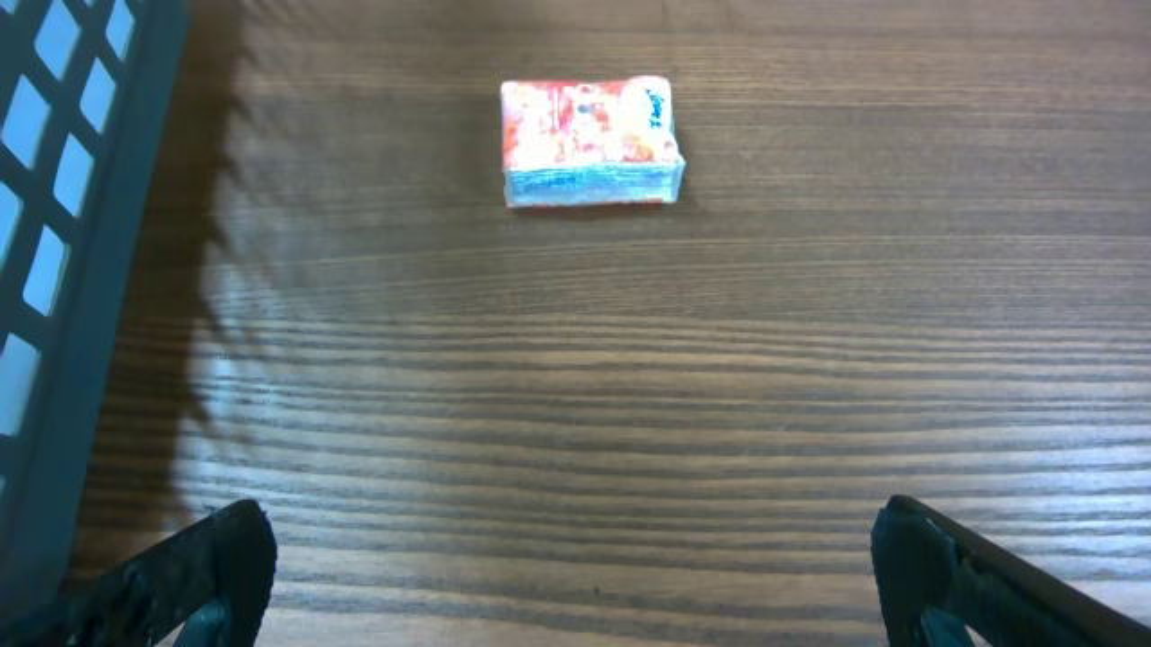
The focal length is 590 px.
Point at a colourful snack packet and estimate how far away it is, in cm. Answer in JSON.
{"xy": [588, 132], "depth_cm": 23.8}
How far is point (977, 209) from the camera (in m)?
0.267
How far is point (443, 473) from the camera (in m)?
0.206
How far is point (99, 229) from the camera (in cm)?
21.0
